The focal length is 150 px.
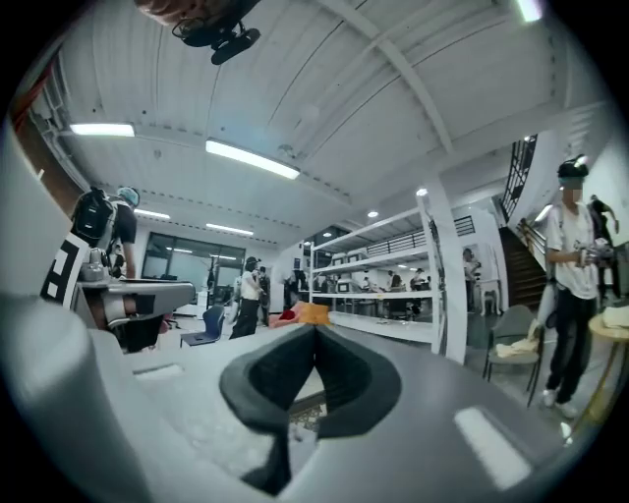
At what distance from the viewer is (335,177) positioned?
7.986 feet

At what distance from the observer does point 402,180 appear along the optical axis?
208.1 cm

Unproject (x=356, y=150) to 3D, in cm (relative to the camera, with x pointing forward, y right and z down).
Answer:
(186.4, 57.8, -144.5)

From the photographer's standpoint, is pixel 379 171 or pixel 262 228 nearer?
pixel 379 171

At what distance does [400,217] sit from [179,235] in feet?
19.071

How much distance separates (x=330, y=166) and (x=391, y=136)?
1015 millimetres

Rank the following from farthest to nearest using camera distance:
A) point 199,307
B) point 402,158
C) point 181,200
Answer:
point 199,307
point 181,200
point 402,158

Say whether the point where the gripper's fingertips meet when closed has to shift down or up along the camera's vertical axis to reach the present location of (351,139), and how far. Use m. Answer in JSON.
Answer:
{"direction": "up", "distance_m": 1.551}

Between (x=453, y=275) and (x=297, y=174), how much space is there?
2338 mm

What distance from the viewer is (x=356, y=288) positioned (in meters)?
2.261

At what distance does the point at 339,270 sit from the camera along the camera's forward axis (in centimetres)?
253.0

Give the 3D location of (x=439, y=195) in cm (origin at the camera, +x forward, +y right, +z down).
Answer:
(159.5, 167.5, -74.2)

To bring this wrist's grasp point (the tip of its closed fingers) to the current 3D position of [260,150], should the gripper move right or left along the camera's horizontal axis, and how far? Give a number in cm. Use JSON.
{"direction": "left", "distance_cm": 79.4}

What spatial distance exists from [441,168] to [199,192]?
4.410m

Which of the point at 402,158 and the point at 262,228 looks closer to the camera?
the point at 402,158

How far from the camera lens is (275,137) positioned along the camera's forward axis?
5.378ft

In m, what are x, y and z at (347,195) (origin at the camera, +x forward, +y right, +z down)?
(2.927, 0.647, -1.156)

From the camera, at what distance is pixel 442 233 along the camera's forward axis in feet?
4.963

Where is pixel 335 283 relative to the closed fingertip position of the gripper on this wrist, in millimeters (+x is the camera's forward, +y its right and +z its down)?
(2435, 347, 523)

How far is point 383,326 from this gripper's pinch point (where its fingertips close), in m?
1.978

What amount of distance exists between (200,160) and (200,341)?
2634 millimetres

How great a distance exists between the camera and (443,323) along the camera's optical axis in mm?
1298

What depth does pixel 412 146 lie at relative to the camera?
1661 millimetres

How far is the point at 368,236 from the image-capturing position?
2.175 m

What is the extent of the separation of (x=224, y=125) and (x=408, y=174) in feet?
8.977

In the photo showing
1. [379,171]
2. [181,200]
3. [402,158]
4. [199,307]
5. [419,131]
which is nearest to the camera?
[419,131]

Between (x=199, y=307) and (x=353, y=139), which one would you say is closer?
(x=353, y=139)
